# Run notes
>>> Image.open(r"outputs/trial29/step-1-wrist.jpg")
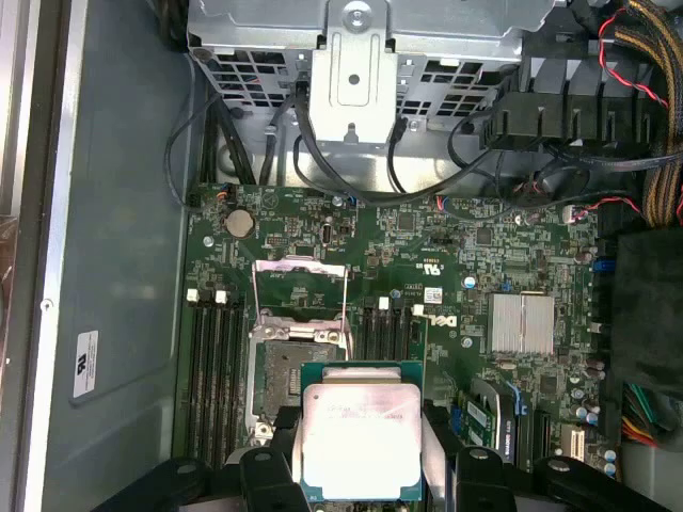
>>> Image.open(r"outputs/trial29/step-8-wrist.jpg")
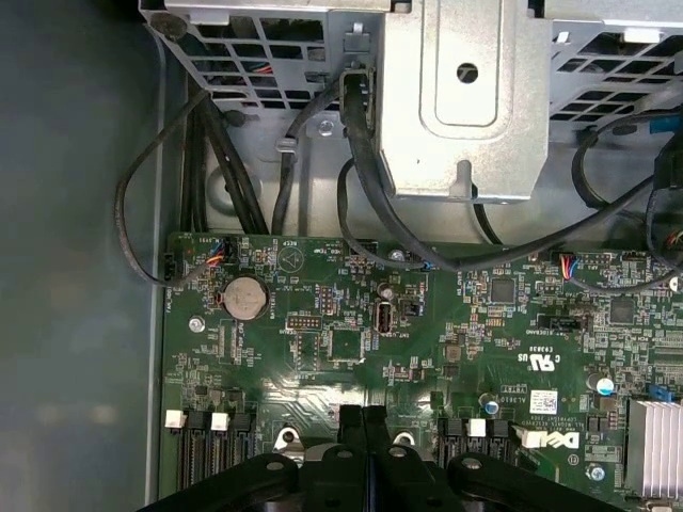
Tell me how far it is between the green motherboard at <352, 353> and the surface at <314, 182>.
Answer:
9 centimetres.
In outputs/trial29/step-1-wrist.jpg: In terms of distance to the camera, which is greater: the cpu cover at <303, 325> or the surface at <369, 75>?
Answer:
The cpu cover at <303, 325>.
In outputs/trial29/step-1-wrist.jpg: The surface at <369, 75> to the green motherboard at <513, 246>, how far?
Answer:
16 centimetres.
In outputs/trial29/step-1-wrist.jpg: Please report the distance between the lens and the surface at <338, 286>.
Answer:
31 centimetres.
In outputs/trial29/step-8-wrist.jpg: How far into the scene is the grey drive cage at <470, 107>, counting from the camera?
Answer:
12 centimetres.
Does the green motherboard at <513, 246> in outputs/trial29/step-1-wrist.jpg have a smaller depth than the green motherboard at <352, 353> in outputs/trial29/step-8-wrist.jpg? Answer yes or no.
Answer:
No.
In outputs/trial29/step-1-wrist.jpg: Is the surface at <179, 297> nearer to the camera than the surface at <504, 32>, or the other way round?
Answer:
The surface at <504, 32>.
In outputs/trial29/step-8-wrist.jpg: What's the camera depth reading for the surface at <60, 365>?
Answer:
13 centimetres.
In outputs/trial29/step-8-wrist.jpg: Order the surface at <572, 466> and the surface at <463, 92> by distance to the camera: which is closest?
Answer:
The surface at <463, 92>.
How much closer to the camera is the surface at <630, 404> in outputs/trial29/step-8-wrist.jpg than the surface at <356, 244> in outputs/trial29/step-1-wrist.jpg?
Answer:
11 centimetres.
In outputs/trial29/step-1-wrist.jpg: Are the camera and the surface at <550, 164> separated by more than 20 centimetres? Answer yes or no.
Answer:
Yes.
